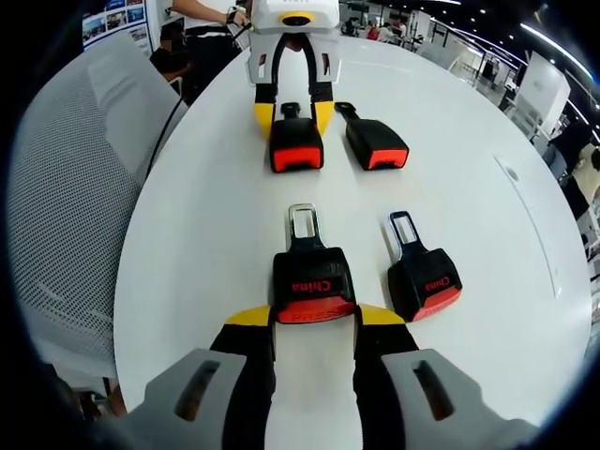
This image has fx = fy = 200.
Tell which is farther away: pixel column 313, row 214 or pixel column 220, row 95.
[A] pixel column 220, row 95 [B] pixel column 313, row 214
A

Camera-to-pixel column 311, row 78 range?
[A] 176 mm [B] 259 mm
A

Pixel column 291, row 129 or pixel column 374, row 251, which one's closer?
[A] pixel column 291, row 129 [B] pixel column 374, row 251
B

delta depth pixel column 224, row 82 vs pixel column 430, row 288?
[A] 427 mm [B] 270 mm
B

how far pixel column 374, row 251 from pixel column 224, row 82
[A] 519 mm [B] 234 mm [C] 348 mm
A

